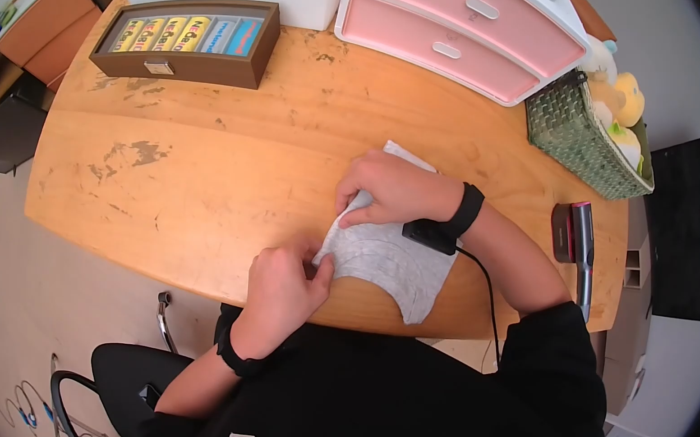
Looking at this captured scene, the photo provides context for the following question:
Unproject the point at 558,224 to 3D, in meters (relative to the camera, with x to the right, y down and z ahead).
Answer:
(0.413, 0.015, 0.432)

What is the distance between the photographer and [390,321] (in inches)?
14.84

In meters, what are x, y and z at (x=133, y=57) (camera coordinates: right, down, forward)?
(-0.314, -0.238, 0.260)

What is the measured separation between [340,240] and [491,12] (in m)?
0.37

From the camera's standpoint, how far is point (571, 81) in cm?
31.7

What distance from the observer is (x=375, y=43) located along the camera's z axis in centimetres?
37.6

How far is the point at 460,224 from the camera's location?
11.22 inches

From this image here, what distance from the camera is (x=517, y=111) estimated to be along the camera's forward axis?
44.7 cm

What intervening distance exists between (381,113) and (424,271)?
0.777ft

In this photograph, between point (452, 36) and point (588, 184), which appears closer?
point (452, 36)

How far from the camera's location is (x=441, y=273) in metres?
0.38

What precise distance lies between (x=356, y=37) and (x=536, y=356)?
0.91 metres

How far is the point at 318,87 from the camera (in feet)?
1.22

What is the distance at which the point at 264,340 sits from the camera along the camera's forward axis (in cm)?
25.4

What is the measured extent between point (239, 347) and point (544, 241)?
53.7 centimetres

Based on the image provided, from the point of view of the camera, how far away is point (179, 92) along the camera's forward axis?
0.33m

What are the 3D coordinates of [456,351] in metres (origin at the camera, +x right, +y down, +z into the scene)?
(0.525, 0.642, 1.165)

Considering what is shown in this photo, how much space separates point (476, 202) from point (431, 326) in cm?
21.0

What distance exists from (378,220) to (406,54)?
0.28 meters
